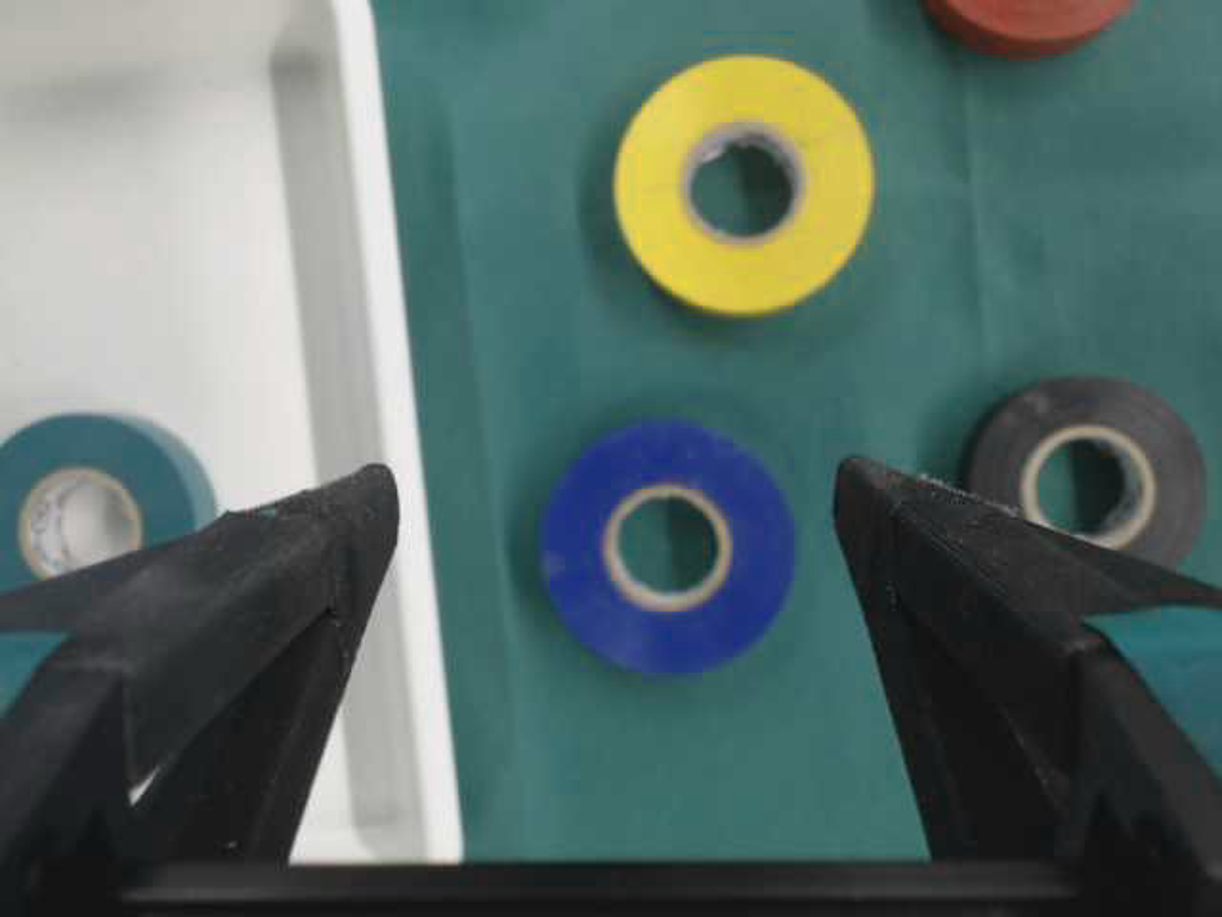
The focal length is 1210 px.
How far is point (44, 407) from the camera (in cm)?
38.8
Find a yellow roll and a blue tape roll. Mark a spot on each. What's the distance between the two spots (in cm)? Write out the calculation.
Yellow roll: at (766, 104), depth ≈ 35.5 cm
Blue tape roll: at (652, 631), depth ≈ 35.9 cm
Difference across the image ≈ 15.8 cm
Depth difference = 35.9 − 35.5 = 0.4 cm
Straight-line distance = √(difference across the image² + depth difference²) = √(15.8² + 0.4²) = 15.8 cm
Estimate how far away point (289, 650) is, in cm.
14.0
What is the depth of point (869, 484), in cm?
14.9
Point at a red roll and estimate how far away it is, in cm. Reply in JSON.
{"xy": [995, 33], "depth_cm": 35.2}
